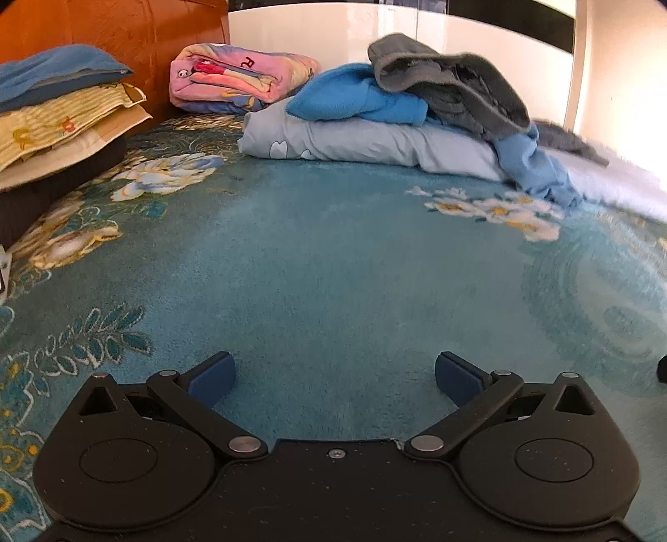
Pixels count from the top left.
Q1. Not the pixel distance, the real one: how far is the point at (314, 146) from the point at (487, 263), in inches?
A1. ~10.9 in.

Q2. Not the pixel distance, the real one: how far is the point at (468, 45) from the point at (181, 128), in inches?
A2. ~61.2 in.

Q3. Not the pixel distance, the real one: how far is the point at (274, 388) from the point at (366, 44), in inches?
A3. ~69.7 in.

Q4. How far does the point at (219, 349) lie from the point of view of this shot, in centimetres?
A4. ~15.3 cm.

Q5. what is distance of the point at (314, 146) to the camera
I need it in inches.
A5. ~15.5 in.

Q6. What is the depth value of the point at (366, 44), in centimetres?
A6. ~132.2 cm.

